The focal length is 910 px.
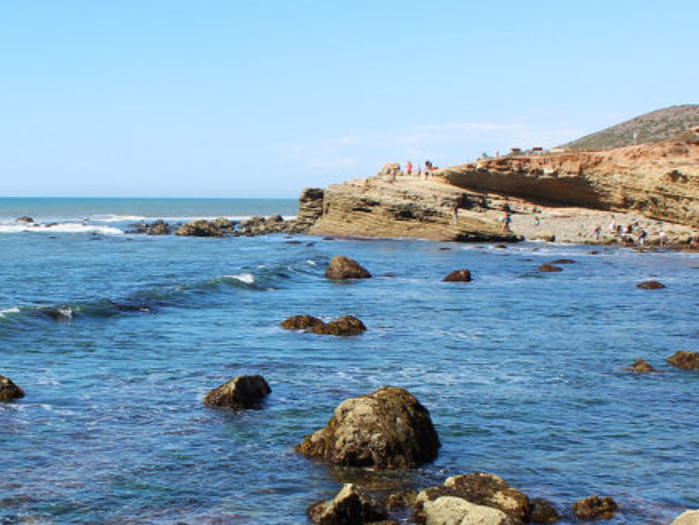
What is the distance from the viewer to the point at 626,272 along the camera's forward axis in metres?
46.8

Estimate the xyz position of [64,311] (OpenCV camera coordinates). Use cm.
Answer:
(-946, 161, 2932)

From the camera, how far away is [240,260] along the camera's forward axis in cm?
5345

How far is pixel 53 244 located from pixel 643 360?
5153 centimetres

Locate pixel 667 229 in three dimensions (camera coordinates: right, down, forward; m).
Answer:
(19.94, -1.95, 64.14)

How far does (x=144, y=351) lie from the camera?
24.1m

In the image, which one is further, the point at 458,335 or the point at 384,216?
the point at 384,216

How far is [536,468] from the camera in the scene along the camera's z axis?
1472cm

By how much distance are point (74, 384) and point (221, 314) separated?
12.3 meters

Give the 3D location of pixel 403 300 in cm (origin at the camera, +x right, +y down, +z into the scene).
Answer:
(197, 150, 3643)

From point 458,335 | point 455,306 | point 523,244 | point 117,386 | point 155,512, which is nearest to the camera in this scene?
point 155,512

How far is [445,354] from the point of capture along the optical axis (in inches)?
971

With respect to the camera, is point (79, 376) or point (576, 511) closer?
point (576, 511)

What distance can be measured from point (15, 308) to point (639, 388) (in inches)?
769

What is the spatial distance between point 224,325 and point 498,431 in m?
13.9

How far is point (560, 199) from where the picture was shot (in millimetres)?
70889

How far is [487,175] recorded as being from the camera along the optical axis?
225 ft

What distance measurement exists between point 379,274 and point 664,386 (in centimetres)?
2571

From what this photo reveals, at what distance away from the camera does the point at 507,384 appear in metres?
20.9

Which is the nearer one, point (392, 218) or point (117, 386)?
point (117, 386)

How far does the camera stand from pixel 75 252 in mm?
58510

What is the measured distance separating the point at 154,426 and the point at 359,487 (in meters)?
4.62

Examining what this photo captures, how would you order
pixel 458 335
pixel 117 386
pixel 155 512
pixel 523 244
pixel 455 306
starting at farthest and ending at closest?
pixel 523 244 > pixel 455 306 > pixel 458 335 > pixel 117 386 > pixel 155 512
